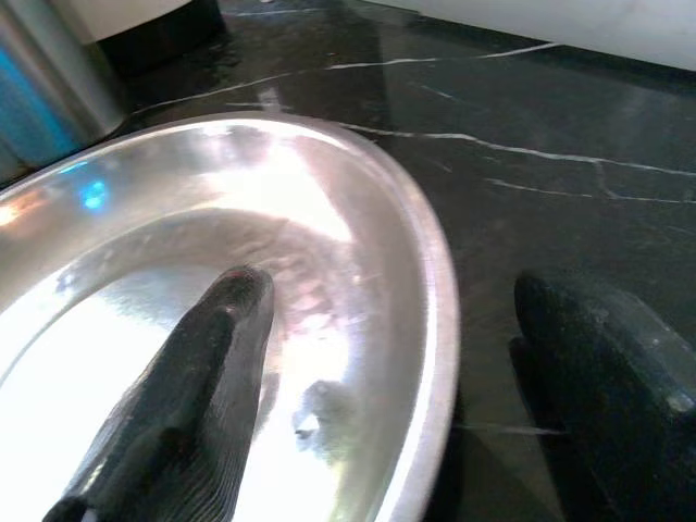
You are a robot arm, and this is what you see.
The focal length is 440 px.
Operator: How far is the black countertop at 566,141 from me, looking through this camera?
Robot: Roughly 16.5 centimetres
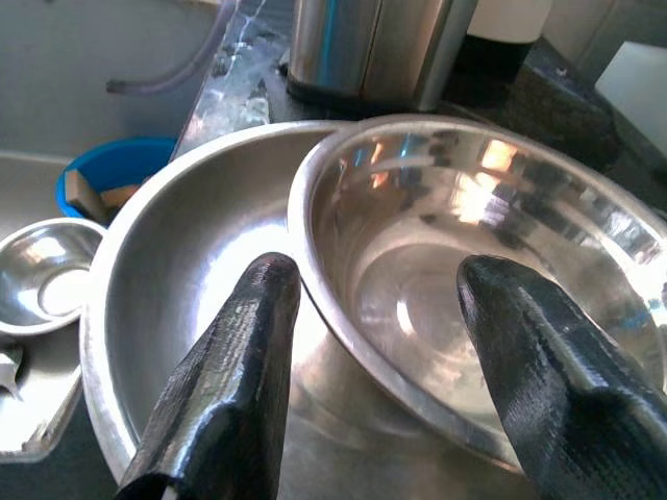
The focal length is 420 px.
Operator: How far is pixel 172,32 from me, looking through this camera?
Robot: Roughly 41.7 centimetres
